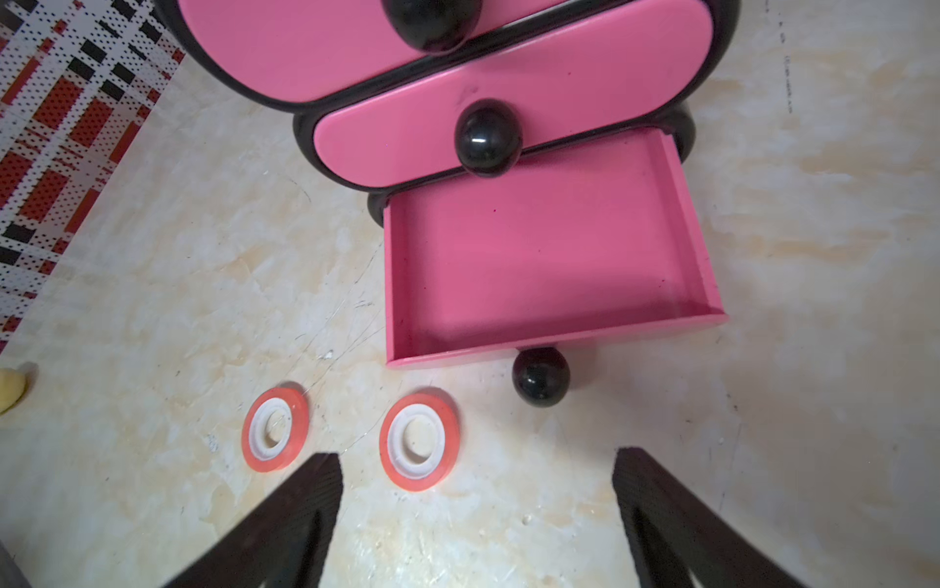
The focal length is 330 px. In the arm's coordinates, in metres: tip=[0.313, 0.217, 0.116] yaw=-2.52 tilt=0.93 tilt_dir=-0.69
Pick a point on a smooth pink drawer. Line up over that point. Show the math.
Smooth pink drawer: pixel (602, 70)
Where the gripper would land: (532, 464)
Offset right in the picture ≈ 0.054 m
Offset up in the picture ≈ 0.139 m
Picture right, in the arm's axes = (cos(yaw), sin(yaw)) = (cos(-2.52), sin(-2.52)) = (-0.813, -0.582)
Picture up, in the arm's axes = (-sin(yaw), cos(yaw)) = (0.582, -0.813)
Move = offset right * picture right + offset up * picture up = 0.054 * (-0.813, -0.582) + 0.139 * (0.582, -0.813) = (0.037, -0.144) m
New position = tip + move = (0.313, 0.217) + (0.037, -0.144) = (0.350, 0.073) m
Distance to move = sqrt(0.037^2 + (-0.144)^2) = 0.149 m
Already lined up (within 0.02 m)? 0.149 >= 0.02, so no
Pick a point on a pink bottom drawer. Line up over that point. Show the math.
Pink bottom drawer: pixel (559, 252)
Where the gripper would land: (532, 464)
Offset right in the picture ≈ 0.028 m
Offset up in the picture ≈ 0.114 m
Picture right, in the arm's axes = (cos(yaw), sin(yaw)) = (cos(-2.52), sin(-2.52)) = (-0.813, -0.582)
Picture up, in the arm's axes = (-sin(yaw), cos(yaw)) = (0.582, -0.813)
Move = offset right * picture right + offset up * picture up = 0.028 * (-0.813, -0.582) + 0.114 * (0.582, -0.813) = (0.044, -0.109) m
New position = tip + move = (0.313, 0.217) + (0.044, -0.109) = (0.357, 0.108) m
Distance to move = sqrt(0.044^2 + (-0.109)^2) = 0.118 m
Already lined up (within 0.02 m)? 0.118 >= 0.02, so no
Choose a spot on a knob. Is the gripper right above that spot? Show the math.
Knob: pixel (487, 135)
Where the gripper would land: (532, 464)
Offset right in the picture ≈ 0.006 m, ignoring height (the point only appears left of the landing spot because of the viewpoint)
Offset up in the picture ≈ 0.119 m
Picture right, in the arm's axes = (cos(yaw), sin(yaw)) = (cos(-2.52), sin(-2.52)) = (-0.813, -0.582)
Picture up, in the arm's axes = (-sin(yaw), cos(yaw)) = (0.582, -0.813)
Move = offset right * picture right + offset up * picture up = 0.006 * (-0.813, -0.582) + 0.119 * (0.582, -0.813) = (0.064, -0.100) m
New position = tip + move = (0.313, 0.217) + (0.064, -0.100) = (0.377, 0.117) m
Distance to move = sqrt(0.064^2 + (-0.100)^2) = 0.119 m
Lined up (within 0.02 m)? 0.119 >= 0.02, so no
